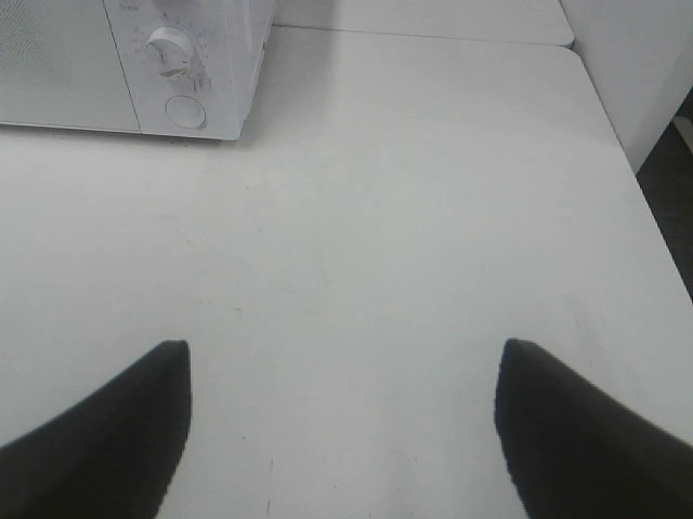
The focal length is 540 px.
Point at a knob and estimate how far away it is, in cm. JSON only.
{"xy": [169, 49], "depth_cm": 42.6}
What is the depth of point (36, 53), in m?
0.453
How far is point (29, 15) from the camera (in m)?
0.429
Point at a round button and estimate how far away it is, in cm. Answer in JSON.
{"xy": [184, 110], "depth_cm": 49.1}
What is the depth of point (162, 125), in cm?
50.6
